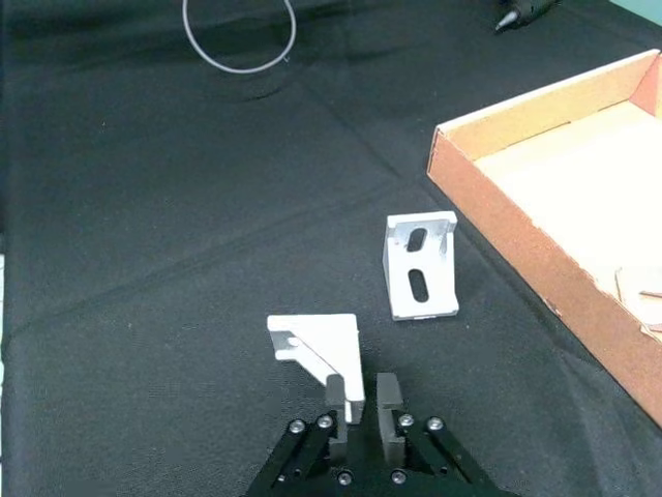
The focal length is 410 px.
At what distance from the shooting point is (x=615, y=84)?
30.5 centimetres

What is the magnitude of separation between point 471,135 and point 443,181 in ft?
0.12

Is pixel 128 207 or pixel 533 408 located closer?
pixel 533 408

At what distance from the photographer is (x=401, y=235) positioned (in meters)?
0.21

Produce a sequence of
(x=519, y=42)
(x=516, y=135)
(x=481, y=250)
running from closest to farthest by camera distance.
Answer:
1. (x=481, y=250)
2. (x=516, y=135)
3. (x=519, y=42)

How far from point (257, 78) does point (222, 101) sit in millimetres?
42

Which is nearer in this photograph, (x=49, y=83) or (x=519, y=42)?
(x=49, y=83)

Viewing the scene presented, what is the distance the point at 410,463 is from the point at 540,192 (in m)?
0.21

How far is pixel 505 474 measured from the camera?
17.5 centimetres

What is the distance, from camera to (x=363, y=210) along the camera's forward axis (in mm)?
265

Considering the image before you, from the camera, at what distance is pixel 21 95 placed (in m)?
0.34

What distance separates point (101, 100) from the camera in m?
0.34

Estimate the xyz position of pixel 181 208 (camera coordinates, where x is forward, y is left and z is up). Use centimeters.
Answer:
(26.7, 9.8, 2.7)

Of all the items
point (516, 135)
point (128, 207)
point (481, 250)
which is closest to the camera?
point (481, 250)

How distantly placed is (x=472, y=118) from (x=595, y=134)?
12.1 centimetres

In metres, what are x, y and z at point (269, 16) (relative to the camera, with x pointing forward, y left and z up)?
(0.421, 0.063, 0.243)

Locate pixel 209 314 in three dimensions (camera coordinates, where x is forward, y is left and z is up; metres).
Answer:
(0.222, 0.066, -0.035)

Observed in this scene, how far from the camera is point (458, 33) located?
0.40 meters

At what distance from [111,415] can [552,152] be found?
32.1 centimetres

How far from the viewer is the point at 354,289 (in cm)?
23.0

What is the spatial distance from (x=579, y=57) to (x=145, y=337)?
427 millimetres

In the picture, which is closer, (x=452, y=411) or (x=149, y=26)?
(x=452, y=411)

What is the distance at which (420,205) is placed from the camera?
266mm
